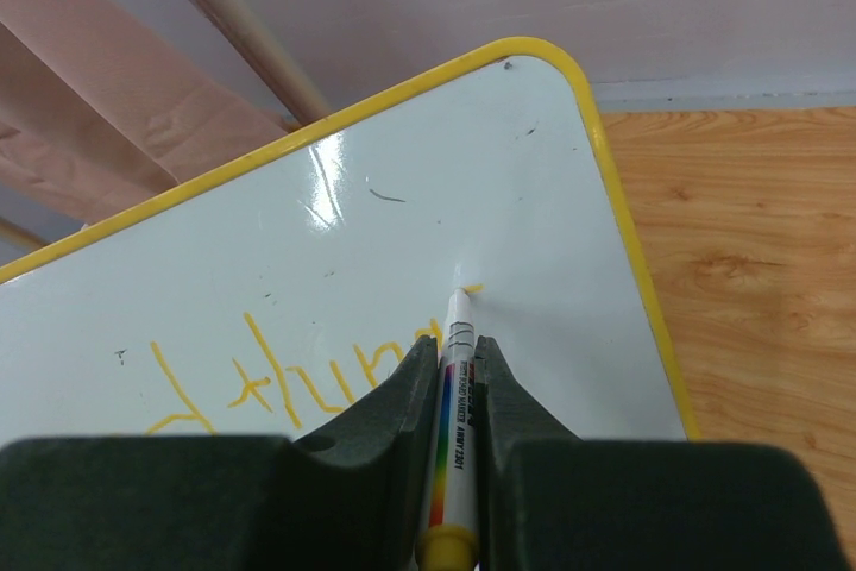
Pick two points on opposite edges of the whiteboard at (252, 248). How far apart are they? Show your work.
True size ~ 22.5 cm
Edges: (38, 254), (622, 240)
Apparent size = sqrt((622 - 38)**2 + (254 - 240)**2) = 584 px
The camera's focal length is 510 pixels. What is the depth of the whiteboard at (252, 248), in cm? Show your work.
Distance = focal length * true size / apparent size = 510 * 22.5 / 584 = 19.6 cm
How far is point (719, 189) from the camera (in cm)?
38.8
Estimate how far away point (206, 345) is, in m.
0.21
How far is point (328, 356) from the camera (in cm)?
21.0
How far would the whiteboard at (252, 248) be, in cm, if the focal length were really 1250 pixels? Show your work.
Distance = focal length * true size / apparent size = 1250 * 22.5 / 584 = 48.2 cm
